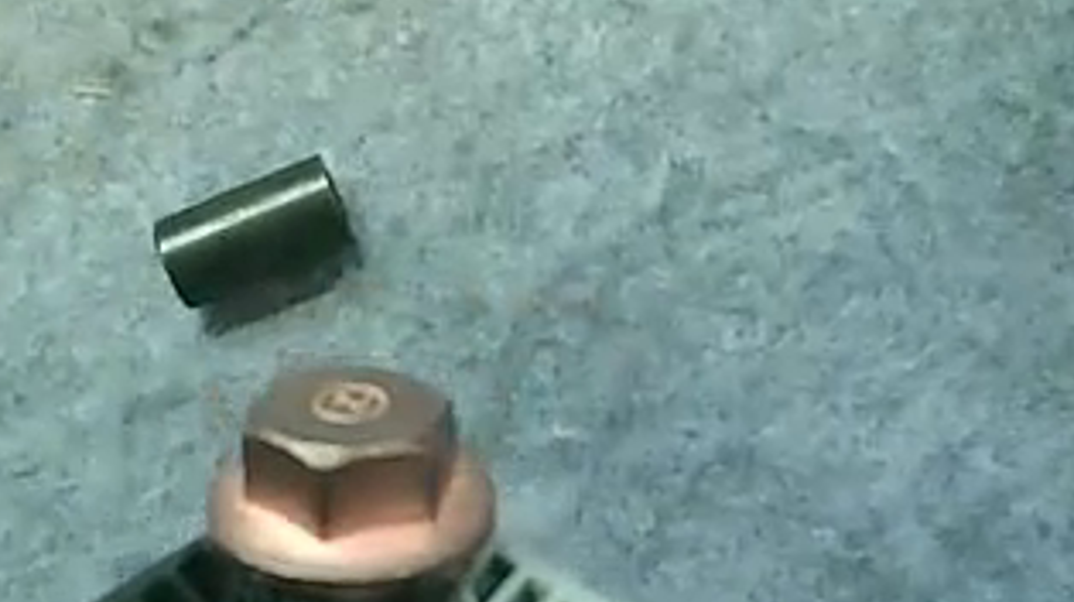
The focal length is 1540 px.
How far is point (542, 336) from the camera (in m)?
0.286
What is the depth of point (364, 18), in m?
0.305
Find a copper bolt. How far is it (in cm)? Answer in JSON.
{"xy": [347, 483], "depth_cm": 10.9}
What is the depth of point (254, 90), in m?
0.305
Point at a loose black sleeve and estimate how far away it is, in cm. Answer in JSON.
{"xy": [247, 230], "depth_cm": 28.2}
